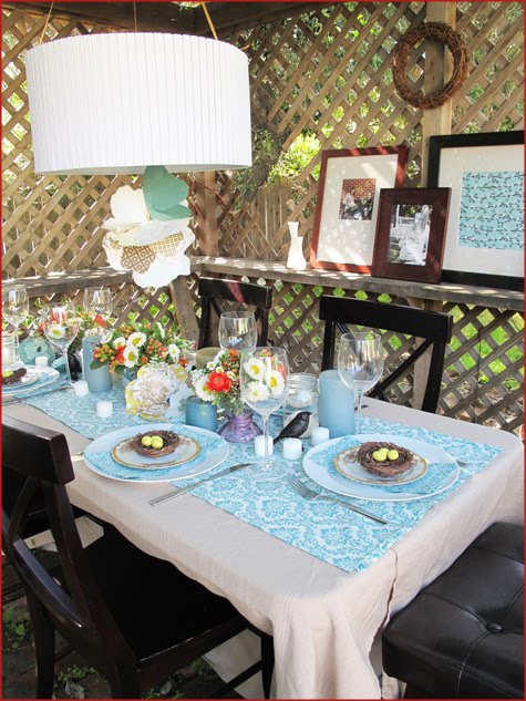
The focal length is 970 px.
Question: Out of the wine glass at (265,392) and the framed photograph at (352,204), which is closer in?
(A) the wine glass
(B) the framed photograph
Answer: A

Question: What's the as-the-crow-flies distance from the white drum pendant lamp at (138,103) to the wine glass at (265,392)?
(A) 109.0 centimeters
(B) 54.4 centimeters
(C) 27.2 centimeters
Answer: B

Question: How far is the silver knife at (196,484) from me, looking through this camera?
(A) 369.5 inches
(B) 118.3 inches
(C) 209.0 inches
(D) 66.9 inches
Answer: D

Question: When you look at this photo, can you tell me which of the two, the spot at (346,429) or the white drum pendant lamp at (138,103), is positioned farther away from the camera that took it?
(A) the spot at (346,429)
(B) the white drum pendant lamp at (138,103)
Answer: A

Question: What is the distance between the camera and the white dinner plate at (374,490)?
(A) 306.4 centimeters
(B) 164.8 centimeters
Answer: B

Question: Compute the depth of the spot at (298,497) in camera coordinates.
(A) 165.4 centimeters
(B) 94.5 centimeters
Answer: A

